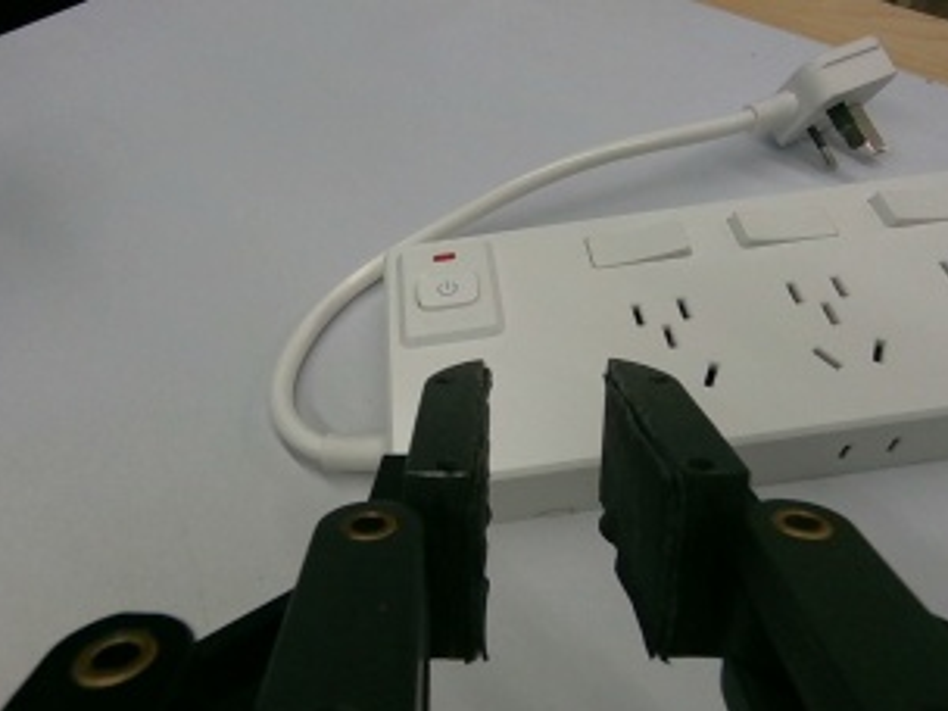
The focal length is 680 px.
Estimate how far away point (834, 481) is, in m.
0.181
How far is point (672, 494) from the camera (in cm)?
7.6
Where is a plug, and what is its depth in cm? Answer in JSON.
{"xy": [846, 76], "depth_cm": 23.5}
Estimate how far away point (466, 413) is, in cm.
9.1
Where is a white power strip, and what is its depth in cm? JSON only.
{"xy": [899, 319], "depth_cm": 17.9}
